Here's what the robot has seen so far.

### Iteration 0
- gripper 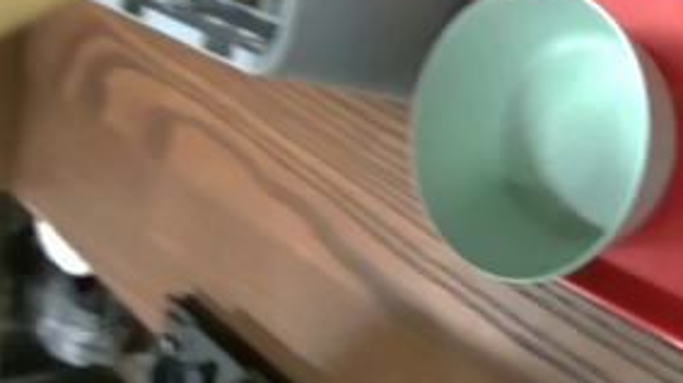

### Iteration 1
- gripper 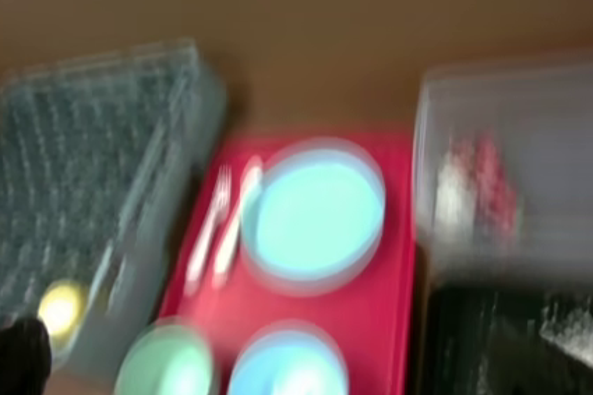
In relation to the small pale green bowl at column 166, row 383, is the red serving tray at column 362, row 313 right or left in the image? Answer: right
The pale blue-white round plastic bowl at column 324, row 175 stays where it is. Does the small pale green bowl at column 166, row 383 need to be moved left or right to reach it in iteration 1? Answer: right
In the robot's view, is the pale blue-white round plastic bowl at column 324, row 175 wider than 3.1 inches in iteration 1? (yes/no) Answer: yes
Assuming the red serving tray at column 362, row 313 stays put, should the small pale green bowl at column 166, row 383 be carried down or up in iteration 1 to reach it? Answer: up
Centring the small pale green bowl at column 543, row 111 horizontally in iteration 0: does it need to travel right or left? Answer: left
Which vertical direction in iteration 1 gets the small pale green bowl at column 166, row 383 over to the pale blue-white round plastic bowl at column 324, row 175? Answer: up
